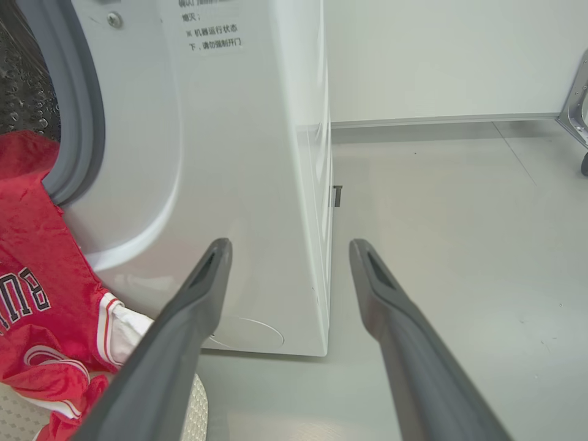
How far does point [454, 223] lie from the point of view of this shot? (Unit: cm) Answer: ~60.1 cm
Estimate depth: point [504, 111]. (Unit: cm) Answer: ~75.6 cm
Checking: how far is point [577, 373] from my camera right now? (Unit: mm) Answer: ~387 mm
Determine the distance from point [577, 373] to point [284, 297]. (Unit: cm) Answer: ~39.8 cm
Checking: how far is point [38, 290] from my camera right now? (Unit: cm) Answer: ~32.5 cm
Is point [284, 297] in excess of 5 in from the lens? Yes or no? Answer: yes
